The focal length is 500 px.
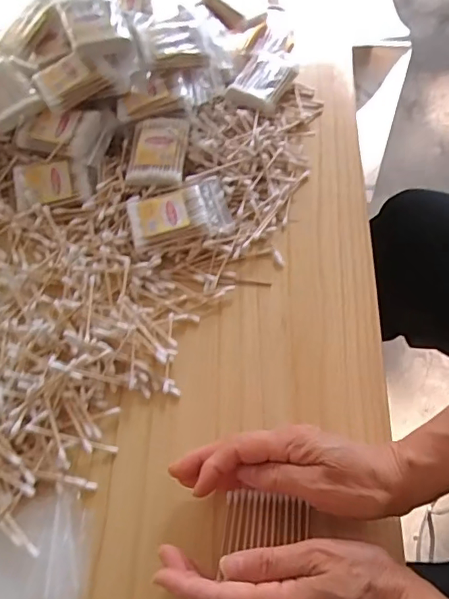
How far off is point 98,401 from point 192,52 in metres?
0.351

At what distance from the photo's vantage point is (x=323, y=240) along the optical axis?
0.484m

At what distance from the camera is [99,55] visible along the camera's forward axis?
1.661 ft

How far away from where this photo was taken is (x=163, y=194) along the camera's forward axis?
484mm

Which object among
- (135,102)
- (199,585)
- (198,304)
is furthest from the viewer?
(135,102)

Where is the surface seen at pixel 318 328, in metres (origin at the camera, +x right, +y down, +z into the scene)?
(0.081, 0.025, 0.432)

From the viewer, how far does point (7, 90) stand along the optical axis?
0.512 meters

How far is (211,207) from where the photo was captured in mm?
472

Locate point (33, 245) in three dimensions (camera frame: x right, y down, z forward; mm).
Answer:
(-181, -51, 485)

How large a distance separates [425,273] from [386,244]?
0.055 meters

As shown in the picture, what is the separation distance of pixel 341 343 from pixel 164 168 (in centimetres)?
23.2

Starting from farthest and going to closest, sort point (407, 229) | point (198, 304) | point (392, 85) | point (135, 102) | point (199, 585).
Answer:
point (392, 85)
point (407, 229)
point (135, 102)
point (198, 304)
point (199, 585)

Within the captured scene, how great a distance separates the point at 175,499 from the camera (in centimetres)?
38.5

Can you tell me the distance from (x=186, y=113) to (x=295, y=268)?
0.628ft

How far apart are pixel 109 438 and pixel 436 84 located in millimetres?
1209

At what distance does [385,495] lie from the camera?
303 millimetres

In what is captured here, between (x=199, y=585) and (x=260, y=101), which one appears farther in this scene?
(x=260, y=101)

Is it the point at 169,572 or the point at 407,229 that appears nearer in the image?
the point at 169,572

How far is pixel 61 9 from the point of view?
51.1cm

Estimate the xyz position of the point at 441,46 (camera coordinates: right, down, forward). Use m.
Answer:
(0.571, -0.663, 1.334)

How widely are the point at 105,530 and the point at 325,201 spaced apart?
13.93 inches

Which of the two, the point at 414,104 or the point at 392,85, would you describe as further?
the point at 414,104

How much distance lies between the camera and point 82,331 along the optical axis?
0.432 metres
